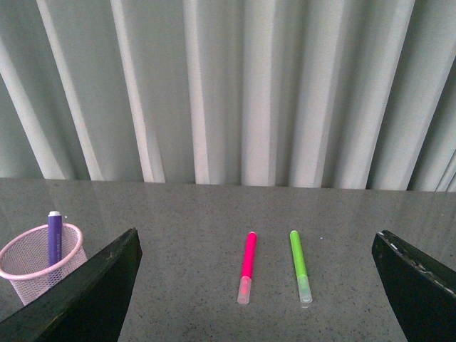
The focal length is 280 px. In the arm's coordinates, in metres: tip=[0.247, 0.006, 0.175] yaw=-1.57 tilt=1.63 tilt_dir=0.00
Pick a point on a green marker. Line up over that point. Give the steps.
Green marker: at (300, 266)
Going straight down, the gripper lands: below the image
Error right in the image: about 0.092 m
Error up in the image: about 0.235 m
Image right, in the arm's axes = (cos(yaw), sin(yaw)) = (cos(-1.57), sin(-1.57)) = (0.001, -1.000)
Image up, in the arm's axes = (-sin(yaw), cos(yaw)) = (1.000, 0.001)
Move = error right * image right + error up * image up = 0.092 * (0.001, -1.000) + 0.235 * (1.000, 0.001) = (0.235, -0.092) m
Goal = tip + move = (0.247, 0.006) + (0.235, -0.092) = (0.482, -0.086) m
Distance to move = sqrt(0.235^2 + (-0.092)^2) = 0.252 m
Already lined up (within 0.02 m)? 0.252 >= 0.02, so no
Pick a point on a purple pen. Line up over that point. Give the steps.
Purple pen: at (54, 219)
Going straight down, the gripper lands: below the image
Error right in the image: about -0.232 m
Error up in the image: about 0.213 m
Image right, in the arm's axes = (cos(yaw), sin(yaw)) = (cos(-1.57), sin(-1.57)) = (0.001, -1.000)
Image up, in the arm's axes = (-sin(yaw), cos(yaw)) = (1.000, 0.001)
Move = error right * image right + error up * image up = -0.232 * (0.001, -1.000) + 0.213 * (1.000, 0.001) = (0.213, 0.232) m
Goal = tip + move = (0.247, 0.006) + (0.213, 0.232) = (0.460, 0.238) m
Distance to move = sqrt(0.213^2 + 0.232^2) = 0.315 m
Already lined up (within 0.02 m)? 0.315 >= 0.02, so no
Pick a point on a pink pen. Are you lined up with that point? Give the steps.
Pink pen: at (251, 244)
Going straight down, the gripper lands: below the image
Error right in the image: about 0.022 m
Error up in the image: about 0.284 m
Image right, in the arm's axes = (cos(yaw), sin(yaw)) = (cos(-1.57), sin(-1.57)) = (0.001, -1.000)
Image up, in the arm's axes = (-sin(yaw), cos(yaw)) = (1.000, 0.001)
Move = error right * image right + error up * image up = 0.022 * (0.001, -1.000) + 0.284 * (1.000, 0.001) = (0.284, -0.022) m
Goal = tip + move = (0.247, 0.006) + (0.284, -0.022) = (0.531, -0.016) m
Distance to move = sqrt(0.284^2 + (-0.022)^2) = 0.285 m
Lined up (within 0.02 m)? 0.285 >= 0.02, so no
